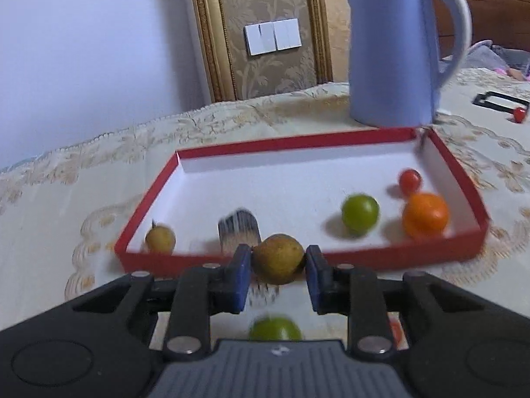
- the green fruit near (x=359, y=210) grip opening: 32 mm
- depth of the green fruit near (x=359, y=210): 266 mm
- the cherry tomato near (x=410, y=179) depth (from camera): 304 mm
